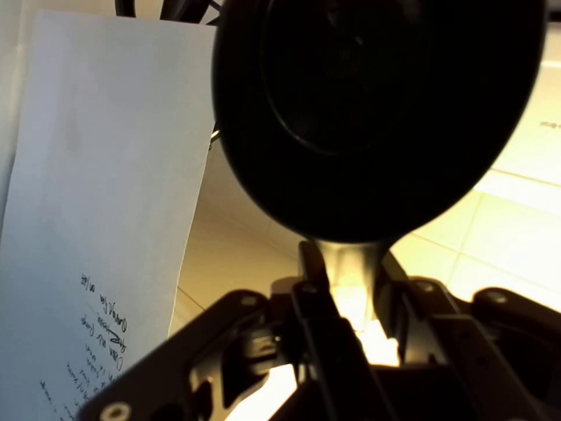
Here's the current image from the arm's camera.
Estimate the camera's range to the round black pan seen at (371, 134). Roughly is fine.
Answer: 173 mm
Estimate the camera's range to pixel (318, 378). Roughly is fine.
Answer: 85 mm
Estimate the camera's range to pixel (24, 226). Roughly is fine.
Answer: 775 mm
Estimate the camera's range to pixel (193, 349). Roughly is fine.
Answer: 96 mm
